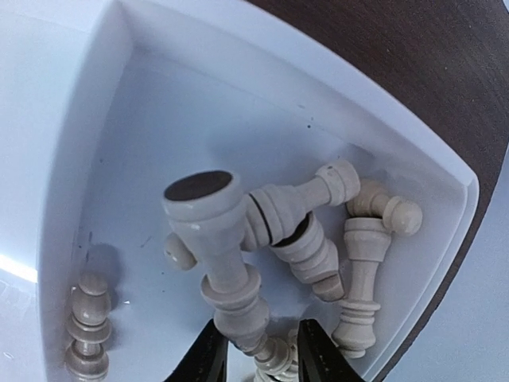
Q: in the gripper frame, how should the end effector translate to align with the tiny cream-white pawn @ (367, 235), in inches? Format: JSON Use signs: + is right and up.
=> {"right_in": 1.3, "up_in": 1.6}
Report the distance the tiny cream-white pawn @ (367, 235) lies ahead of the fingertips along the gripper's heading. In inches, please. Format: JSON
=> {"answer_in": 0.3}
